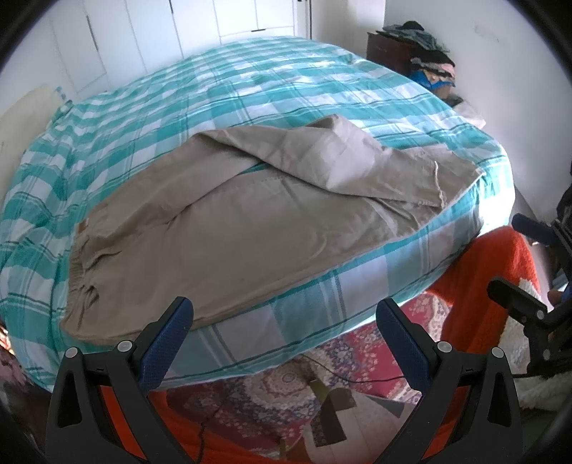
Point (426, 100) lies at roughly 21 inches from the camera.
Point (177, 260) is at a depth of 12 inches.
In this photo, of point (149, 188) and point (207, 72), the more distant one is point (207, 72).
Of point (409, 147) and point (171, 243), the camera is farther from point (409, 147).
